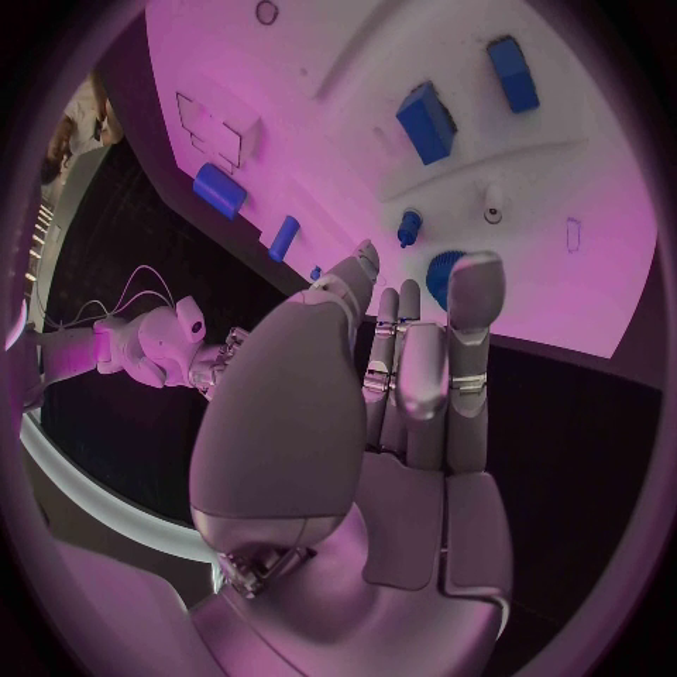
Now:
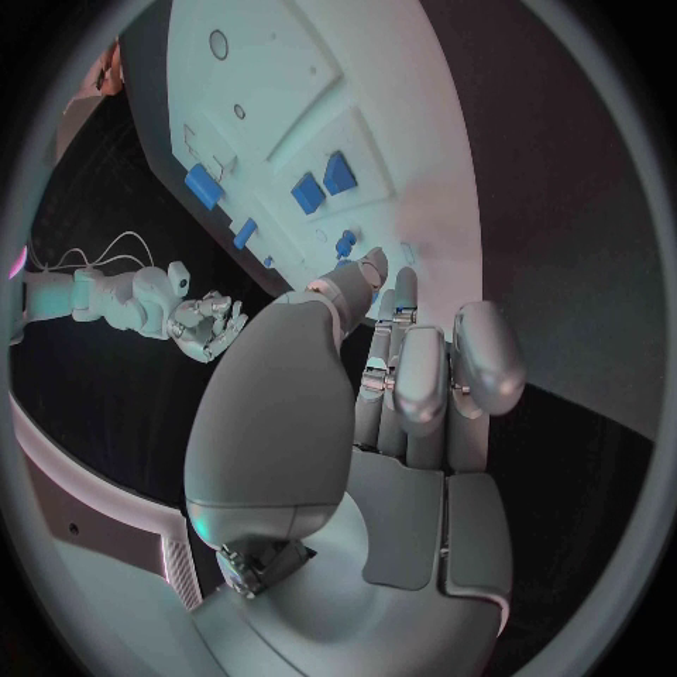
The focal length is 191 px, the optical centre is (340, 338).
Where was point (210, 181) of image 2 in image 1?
[225, 180]
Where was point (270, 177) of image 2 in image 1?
[321, 131]
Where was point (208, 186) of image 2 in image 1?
[223, 188]
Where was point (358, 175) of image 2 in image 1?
[533, 91]
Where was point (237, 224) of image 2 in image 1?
[269, 233]
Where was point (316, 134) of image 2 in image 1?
[444, 9]
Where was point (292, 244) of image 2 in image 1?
[354, 242]
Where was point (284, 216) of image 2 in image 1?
[343, 198]
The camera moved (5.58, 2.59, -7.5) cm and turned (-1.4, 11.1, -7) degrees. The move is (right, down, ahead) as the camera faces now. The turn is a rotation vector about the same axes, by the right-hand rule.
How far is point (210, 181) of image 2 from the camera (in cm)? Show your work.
Same point in image 1: (225, 180)
Lens distortion: too large to triangulate
Estimated depth: about 20.9 cm
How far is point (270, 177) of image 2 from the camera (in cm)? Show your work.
Same point in image 1: (321, 131)
Lens distortion: too large to triangulate
Estimated depth: about 16.1 cm
